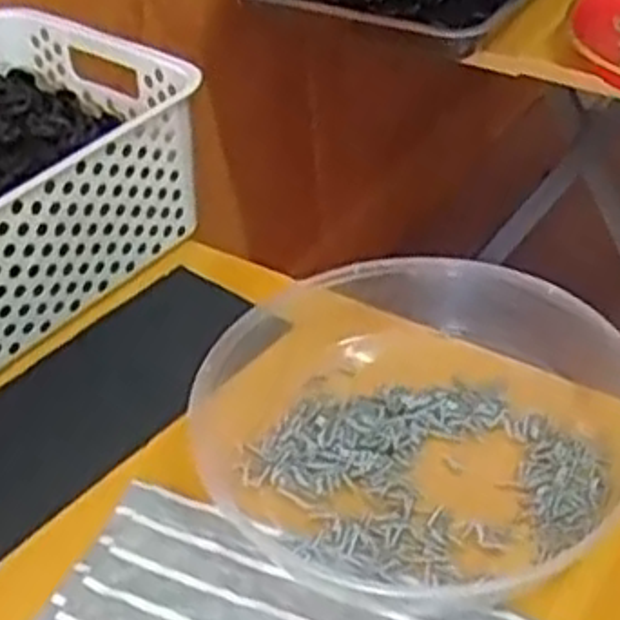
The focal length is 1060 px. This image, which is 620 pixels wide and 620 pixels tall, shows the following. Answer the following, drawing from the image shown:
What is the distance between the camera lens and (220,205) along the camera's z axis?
3.846ft

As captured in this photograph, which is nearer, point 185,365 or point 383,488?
point 383,488

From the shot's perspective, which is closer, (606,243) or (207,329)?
(207,329)

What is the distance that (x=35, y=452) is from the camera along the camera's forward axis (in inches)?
32.51

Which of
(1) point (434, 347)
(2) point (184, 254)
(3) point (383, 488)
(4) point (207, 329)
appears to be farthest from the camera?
(4) point (207, 329)

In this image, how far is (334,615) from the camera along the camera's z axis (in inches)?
19.43

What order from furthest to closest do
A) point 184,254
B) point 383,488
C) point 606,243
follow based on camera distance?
point 606,243, point 184,254, point 383,488

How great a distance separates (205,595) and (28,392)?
360mm

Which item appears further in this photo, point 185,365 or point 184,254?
point 185,365

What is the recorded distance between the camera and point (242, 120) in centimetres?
124.5

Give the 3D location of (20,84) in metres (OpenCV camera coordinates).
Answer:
(-0.201, -0.158, 0.756)

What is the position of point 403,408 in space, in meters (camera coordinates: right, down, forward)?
(0.050, 0.053, 0.572)

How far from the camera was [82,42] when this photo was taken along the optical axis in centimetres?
73.0

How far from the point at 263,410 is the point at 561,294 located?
0.18 m

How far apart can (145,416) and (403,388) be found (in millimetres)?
313

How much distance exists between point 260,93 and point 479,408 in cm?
73.3

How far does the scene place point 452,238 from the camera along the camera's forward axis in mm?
1428

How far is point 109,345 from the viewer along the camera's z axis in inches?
32.44

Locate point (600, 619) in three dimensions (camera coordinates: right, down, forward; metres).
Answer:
(0.163, 0.173, 0.591)

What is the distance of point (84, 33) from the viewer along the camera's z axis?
723 mm

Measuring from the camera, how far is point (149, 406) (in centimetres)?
84.0

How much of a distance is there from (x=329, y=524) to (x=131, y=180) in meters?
0.25

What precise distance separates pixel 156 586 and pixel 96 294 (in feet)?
0.72
